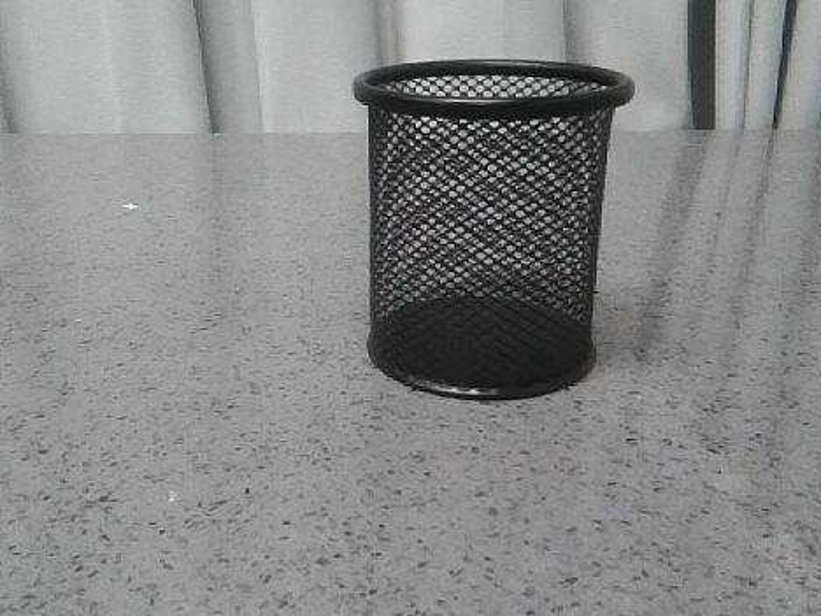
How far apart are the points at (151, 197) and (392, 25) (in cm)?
23.8
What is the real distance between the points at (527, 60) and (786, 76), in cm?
21.8
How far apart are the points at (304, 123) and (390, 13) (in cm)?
11.9
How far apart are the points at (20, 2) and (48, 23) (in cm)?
2.6
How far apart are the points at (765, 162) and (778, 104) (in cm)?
4.6
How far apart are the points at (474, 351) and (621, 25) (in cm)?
50.8
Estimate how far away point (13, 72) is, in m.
0.697
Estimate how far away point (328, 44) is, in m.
0.648
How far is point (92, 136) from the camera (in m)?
0.708
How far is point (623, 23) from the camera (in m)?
0.684
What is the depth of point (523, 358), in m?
0.275
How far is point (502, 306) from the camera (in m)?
0.267
